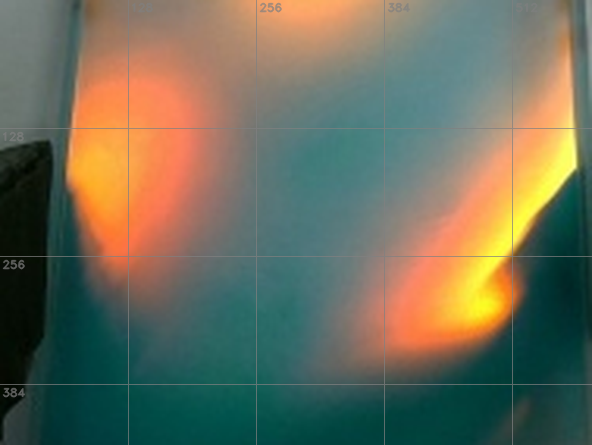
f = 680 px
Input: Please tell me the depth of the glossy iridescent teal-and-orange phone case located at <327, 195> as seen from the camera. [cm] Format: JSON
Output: {"value_cm": 8.6}
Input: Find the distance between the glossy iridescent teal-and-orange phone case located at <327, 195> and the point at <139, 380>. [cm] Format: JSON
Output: {"value_cm": 3.2}
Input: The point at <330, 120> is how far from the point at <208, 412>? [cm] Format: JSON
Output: {"value_cm": 3.9}
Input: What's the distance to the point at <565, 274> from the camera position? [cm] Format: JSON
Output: {"value_cm": 8.4}
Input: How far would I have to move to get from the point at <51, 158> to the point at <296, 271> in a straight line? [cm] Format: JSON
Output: {"value_cm": 3.6}
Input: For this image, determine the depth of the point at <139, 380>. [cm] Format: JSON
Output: {"value_cm": 8.3}
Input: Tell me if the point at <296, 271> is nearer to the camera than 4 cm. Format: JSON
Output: {"value": false}
